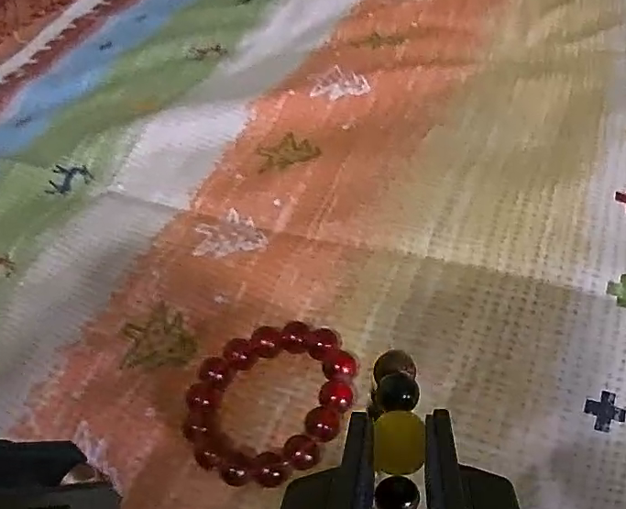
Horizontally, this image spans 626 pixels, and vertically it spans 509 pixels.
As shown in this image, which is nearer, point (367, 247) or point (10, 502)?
point (10, 502)

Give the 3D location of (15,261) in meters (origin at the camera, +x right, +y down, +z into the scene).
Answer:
(-0.183, 0.001, 0.310)

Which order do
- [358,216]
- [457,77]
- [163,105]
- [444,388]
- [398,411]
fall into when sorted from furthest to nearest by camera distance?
[163,105], [457,77], [358,216], [444,388], [398,411]

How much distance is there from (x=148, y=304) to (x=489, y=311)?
16.0 cm

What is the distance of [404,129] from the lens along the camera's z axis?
318 millimetres

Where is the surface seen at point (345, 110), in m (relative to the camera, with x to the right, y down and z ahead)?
(0.019, -0.089, 0.341)

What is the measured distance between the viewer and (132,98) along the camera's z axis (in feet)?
1.355

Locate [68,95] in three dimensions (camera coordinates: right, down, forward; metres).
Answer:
(-0.217, -0.139, 0.448)

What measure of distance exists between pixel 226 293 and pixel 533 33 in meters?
0.292

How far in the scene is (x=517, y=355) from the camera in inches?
8.17

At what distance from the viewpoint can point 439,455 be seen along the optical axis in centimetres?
9.6

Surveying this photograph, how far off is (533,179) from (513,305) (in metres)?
0.081

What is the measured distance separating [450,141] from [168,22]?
1.115 ft

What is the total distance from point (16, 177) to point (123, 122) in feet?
0.296

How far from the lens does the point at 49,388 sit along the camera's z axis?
24.3cm

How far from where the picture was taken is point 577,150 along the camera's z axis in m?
0.277

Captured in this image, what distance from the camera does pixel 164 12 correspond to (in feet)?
1.738

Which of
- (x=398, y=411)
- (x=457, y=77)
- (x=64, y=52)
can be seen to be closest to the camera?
(x=398, y=411)

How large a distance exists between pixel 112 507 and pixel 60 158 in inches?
11.55

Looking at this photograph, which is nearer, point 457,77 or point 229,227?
point 229,227

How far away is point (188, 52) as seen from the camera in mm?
445

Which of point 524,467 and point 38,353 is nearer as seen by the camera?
point 524,467

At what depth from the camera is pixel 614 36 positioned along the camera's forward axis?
1.171ft
